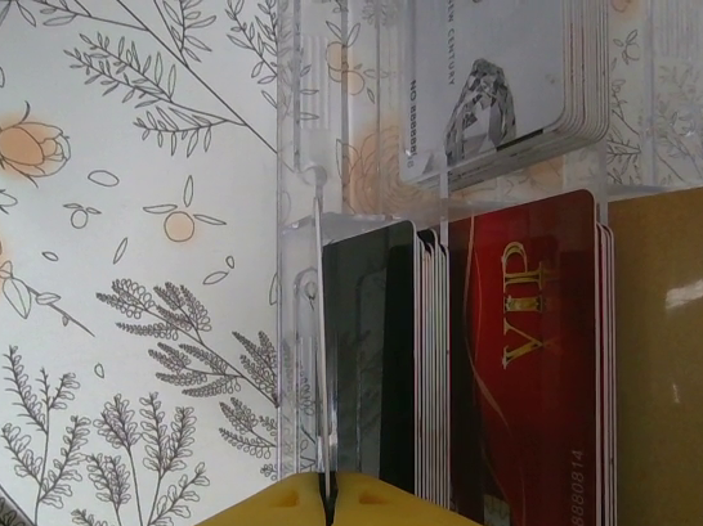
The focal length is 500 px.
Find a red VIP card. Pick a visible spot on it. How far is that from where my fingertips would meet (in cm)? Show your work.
Where the fingertips would meet: pixel (328, 499), depth ≈ 9.3 cm
Red VIP card: pixel (525, 288), depth ≈ 10.5 cm
Ahead = object depth - fingertip depth = 10.5 - 9.3 = 1.2 cm
Right of the fingertips ≈ 4.2 cm
Down from the fingertips ≈ -4.0 cm
Distance = √(ahead² + right² + down²) = √(1.2² + 4.2² + (-4.0)²) = 5.9 cm
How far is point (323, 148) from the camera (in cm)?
16.6
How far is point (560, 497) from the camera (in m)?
0.096
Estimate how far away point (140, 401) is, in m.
0.150
